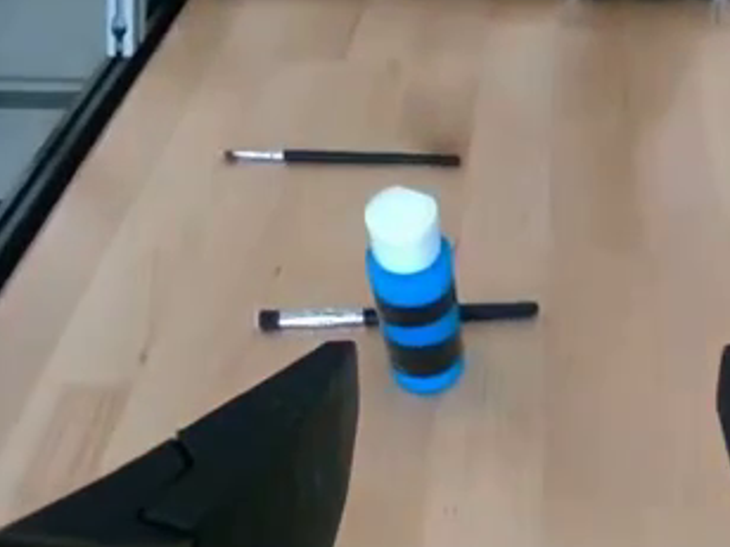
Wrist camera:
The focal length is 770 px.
closest to lens, the blue bottle located at (411, 299) or the surface at (53, 202) = The blue bottle located at (411, 299)
foreground pick, the surface at (674, 460) vs the surface at (254, 230) = The surface at (674, 460)
the surface at (53, 65) depth = 215.0 cm
